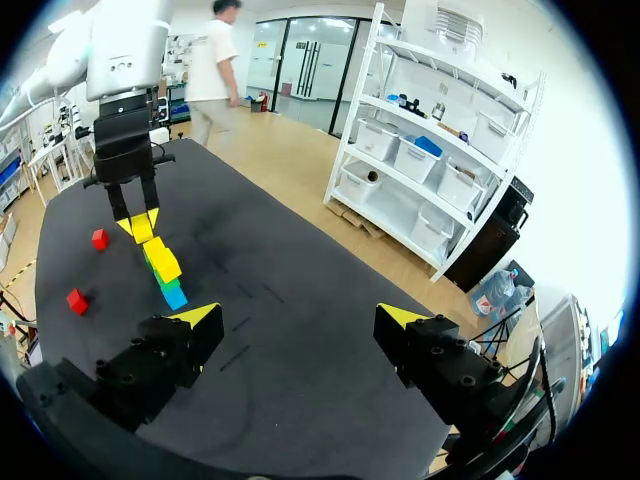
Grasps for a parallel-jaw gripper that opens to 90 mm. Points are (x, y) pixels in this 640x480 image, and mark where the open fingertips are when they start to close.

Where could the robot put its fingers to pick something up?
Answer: [[149, 276], [182, 260]]

